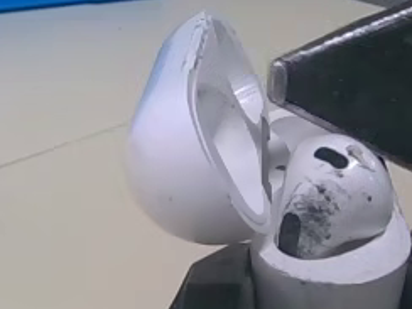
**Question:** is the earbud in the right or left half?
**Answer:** right

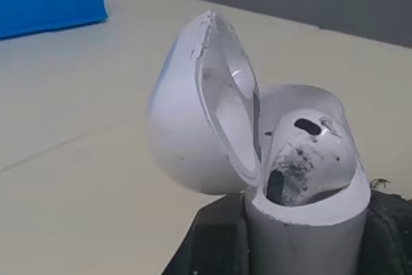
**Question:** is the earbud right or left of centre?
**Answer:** right

